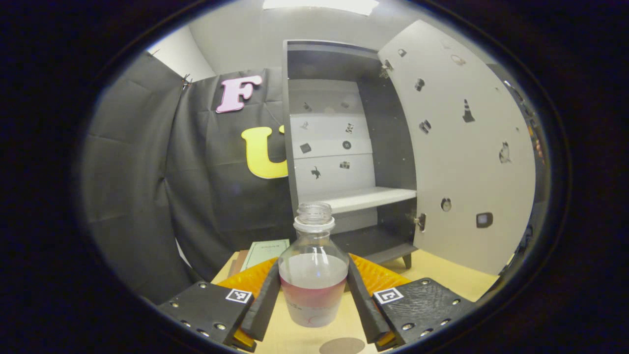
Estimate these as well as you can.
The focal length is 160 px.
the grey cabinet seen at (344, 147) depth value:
66.6 cm
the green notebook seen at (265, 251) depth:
54.5 cm
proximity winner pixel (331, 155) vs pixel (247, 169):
pixel (331, 155)
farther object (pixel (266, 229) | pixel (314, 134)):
pixel (266, 229)
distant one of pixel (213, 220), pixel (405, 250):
pixel (213, 220)
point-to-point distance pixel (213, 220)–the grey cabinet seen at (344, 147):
79.3 cm
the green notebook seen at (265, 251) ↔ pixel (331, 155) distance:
53.1 cm
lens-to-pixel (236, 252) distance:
72.1 cm
